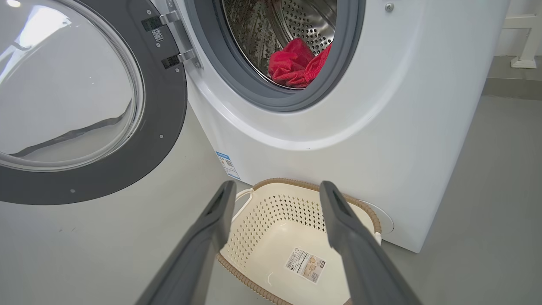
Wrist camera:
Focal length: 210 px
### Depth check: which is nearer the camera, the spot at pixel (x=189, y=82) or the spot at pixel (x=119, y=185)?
the spot at pixel (x=119, y=185)

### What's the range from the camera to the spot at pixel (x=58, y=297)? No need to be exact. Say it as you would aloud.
fifty-four centimetres

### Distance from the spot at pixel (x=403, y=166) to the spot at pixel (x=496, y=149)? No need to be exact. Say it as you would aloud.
fifty-five centimetres

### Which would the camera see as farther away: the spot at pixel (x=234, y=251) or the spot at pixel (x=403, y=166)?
the spot at pixel (x=234, y=251)

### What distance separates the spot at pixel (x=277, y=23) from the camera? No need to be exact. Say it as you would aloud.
seventy-three centimetres

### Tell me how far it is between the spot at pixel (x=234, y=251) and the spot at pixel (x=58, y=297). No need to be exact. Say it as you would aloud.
fifty-eight centimetres

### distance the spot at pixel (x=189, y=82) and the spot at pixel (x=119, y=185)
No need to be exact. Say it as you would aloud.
thirty centimetres

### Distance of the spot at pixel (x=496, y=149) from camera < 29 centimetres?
no

